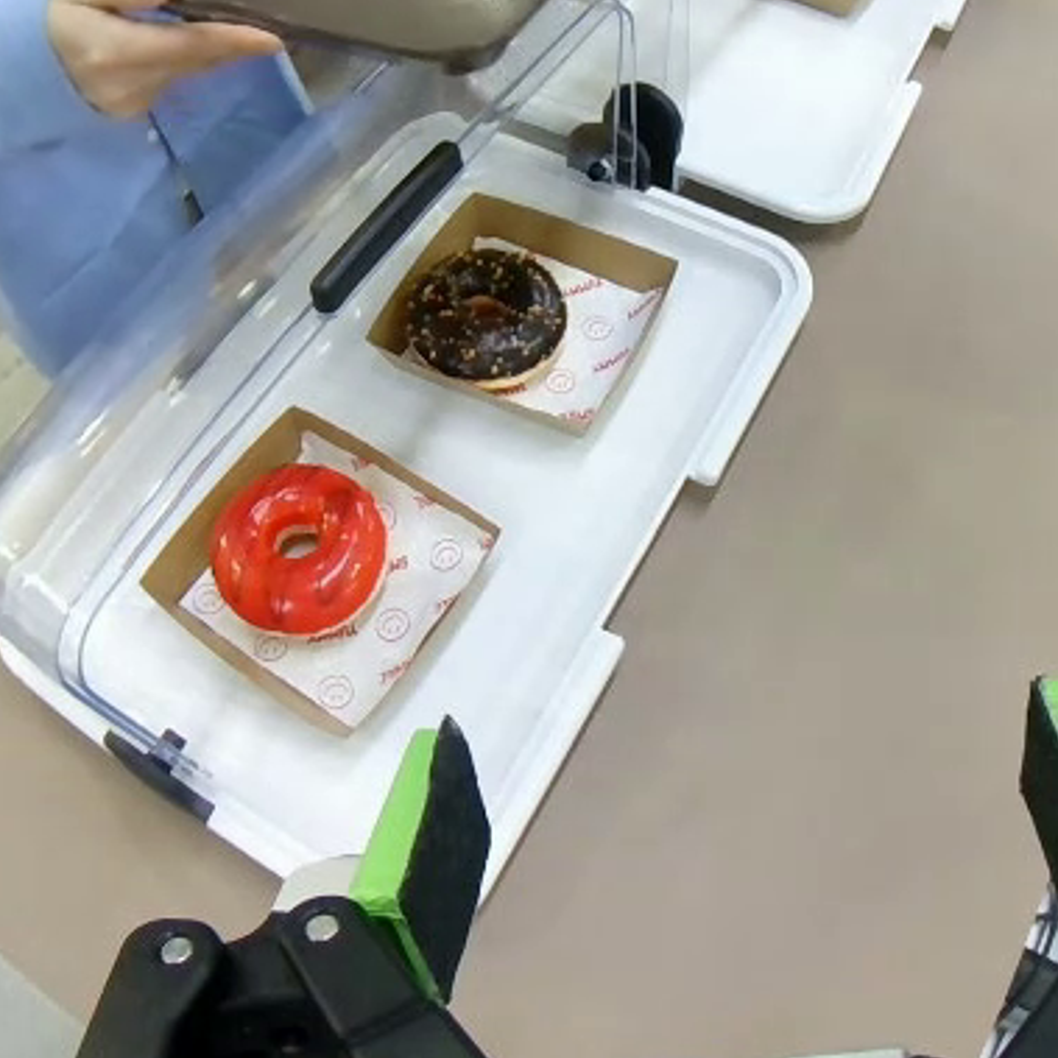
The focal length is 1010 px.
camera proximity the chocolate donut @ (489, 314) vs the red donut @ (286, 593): The red donut.
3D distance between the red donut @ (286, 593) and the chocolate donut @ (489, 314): 7.8 inches.
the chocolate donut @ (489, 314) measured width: 3.5 inches.
